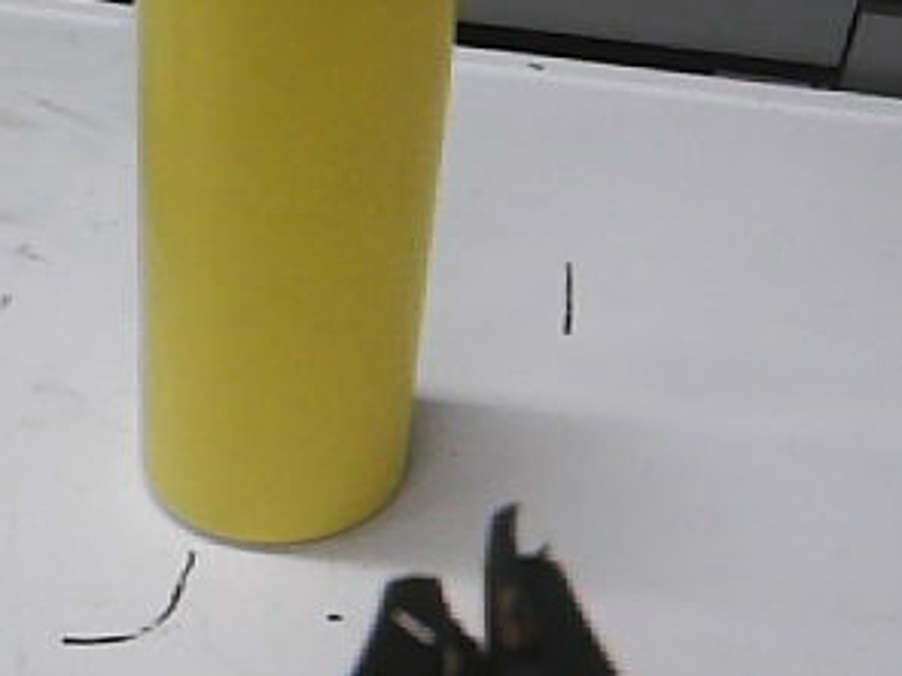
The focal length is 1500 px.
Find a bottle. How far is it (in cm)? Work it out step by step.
Position in the image: (294, 162)
Edge pixels: (138, 24), (451, 72)
Apparent size = sqrt((451 - 138)^2 + (72 - 24)^2) = 317 px
True size ≈ 6.0 cm
Distance = focal length * true size / apparent size = 1500 * 6.0 / 317 = 28.4 cm
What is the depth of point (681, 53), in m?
0.58
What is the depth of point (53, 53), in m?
0.53
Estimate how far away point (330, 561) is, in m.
0.34
